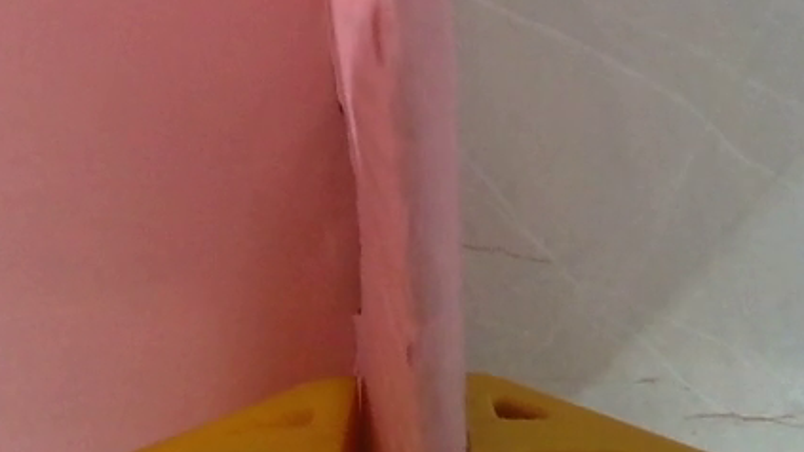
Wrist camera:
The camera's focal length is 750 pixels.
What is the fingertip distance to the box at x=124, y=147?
1.9 in

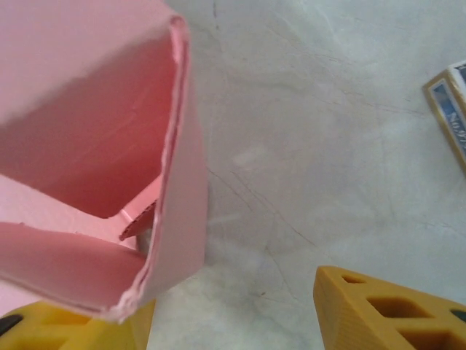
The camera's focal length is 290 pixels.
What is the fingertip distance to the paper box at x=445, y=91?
5.3 in

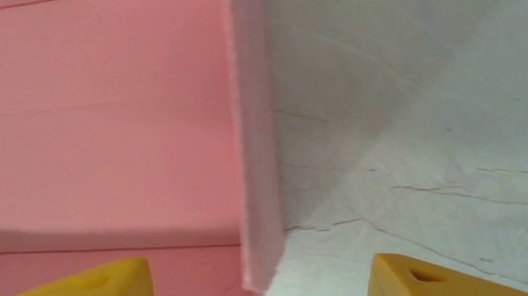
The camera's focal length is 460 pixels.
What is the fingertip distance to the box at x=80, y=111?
4.5 in

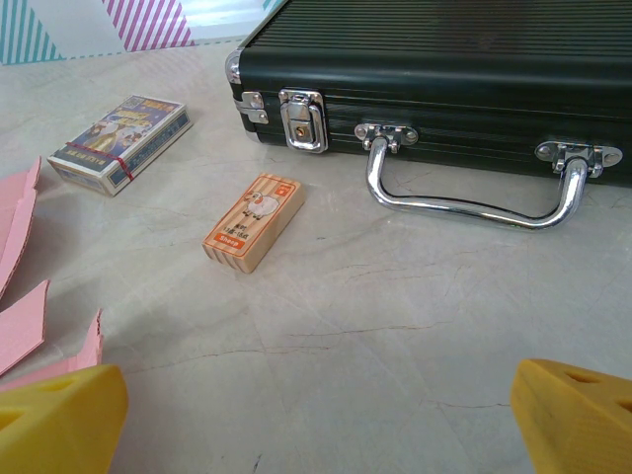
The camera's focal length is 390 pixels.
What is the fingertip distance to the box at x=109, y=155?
9.5 in

